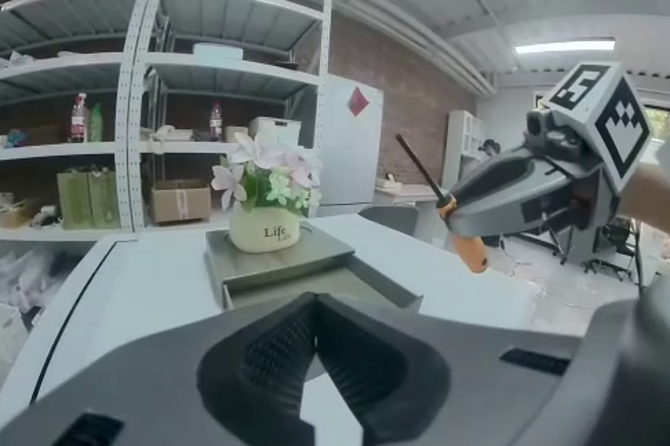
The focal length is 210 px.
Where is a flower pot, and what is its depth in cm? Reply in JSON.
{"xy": [257, 230], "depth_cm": 32.2}
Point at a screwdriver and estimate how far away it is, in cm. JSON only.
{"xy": [472, 248], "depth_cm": 16.0}
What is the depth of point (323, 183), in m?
1.34
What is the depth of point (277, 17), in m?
1.04
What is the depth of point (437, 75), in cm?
256.6
